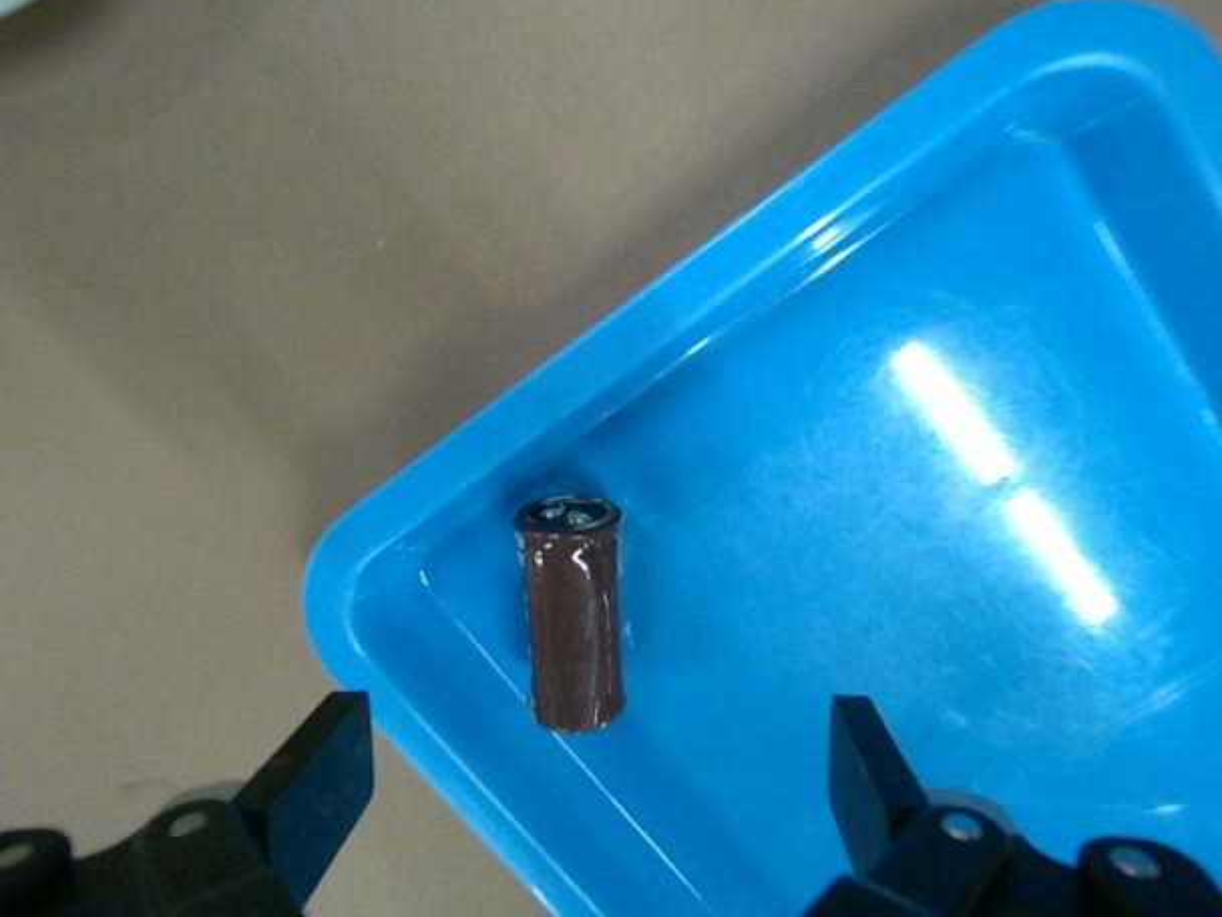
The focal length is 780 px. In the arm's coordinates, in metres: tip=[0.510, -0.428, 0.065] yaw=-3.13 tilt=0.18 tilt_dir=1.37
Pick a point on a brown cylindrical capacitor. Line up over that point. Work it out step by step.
Brown cylindrical capacitor: at (573, 616)
Spot straight below the gripper: (618, 622)
Gap right in the picture ≈ -0.011 m
Gap up in the picture ≈ 0.005 m
Picture right, in the arm's axes = (cos(yaw), sin(yaw)) = (cos(-3.13), sin(-3.13)) = (-1.000, -0.012)
Picture up, in the arm's axes = (-sin(yaw), cos(yaw)) = (0.012, -1.000)
Move = gap right × picture right + gap up × picture up = -0.011 × (-1.000, -0.012) + 0.005 × (0.012, -1.000) = (0.011, -0.005) m
New position = tip + move = (0.510, -0.428) + (0.011, -0.005) = (0.521, -0.433) m
Distance to move = √(0.011² + (-0.005)²) = 0.012 m
Lined up to begin with (within 0.02 m)? 0.012 < 0.02, so yes
